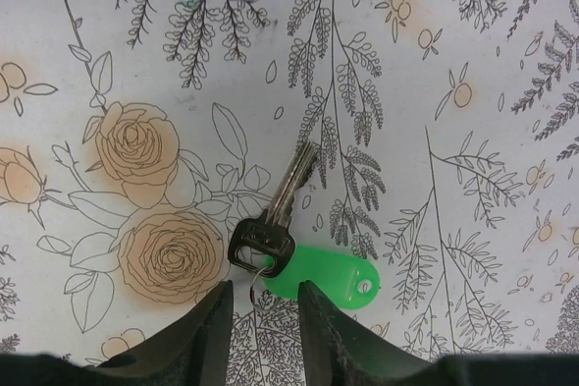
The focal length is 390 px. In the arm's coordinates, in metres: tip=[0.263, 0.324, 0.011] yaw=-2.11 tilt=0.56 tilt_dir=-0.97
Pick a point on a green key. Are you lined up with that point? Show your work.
Green key: at (346, 279)
Going straight down, the gripper lands at: (264, 284)
Offset right in the picture ≈ 0.034 m
Offset up in the picture ≈ 0.000 m
Picture right, in the arm's axes = (cos(yaw), sin(yaw)) = (cos(-2.11), sin(-2.11)) = (-0.513, -0.858)
Picture up, in the arm's axes = (-sin(yaw), cos(yaw)) = (0.858, -0.513)
Move = offset right × picture right + offset up × picture up = 0.034 × (-0.513, -0.858) + 0.000 × (0.858, -0.513) = (-0.017, -0.029) m
Goal = tip + move = (0.263, 0.324) + (-0.017, -0.029) = (0.246, 0.295) m
Distance to move = √((-0.017)² + (-0.029)²) = 0.034 m
Lined up (within 0.02 m)? 0.034 ≥ 0.02, so no
